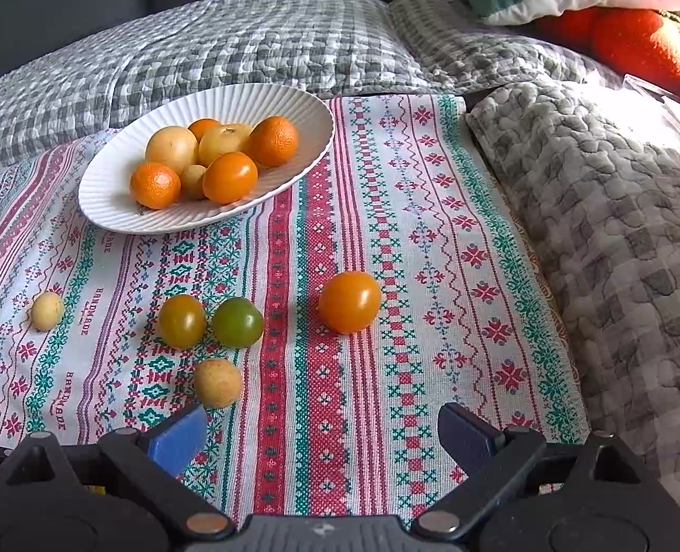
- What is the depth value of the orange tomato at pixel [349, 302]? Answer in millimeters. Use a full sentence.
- The distance between the lens and the orange tomato at pixel [349, 302] is 200 millimetres.
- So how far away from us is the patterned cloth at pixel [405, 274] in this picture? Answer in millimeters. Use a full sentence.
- The distance from the camera to the patterned cloth at pixel [405, 274] comes out to 240 millimetres.
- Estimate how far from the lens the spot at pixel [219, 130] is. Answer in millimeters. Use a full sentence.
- The distance from the camera to the spot at pixel [219, 130] is 290 millimetres.
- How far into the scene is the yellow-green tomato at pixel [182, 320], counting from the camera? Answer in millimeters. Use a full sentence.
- The yellow-green tomato at pixel [182, 320] lies at roughly 203 millimetres from the camera.
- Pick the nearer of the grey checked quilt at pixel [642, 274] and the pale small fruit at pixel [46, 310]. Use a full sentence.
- The grey checked quilt at pixel [642, 274] and the pale small fruit at pixel [46, 310] differ in depth, and the closer of them is the grey checked quilt.
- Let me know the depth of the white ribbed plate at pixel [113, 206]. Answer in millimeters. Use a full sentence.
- In this image, the depth of the white ribbed plate at pixel [113, 206] is roughly 259 millimetres.
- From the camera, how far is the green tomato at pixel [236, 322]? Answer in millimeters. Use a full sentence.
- In camera coordinates, the green tomato at pixel [236, 322] has a depth of 201 millimetres.
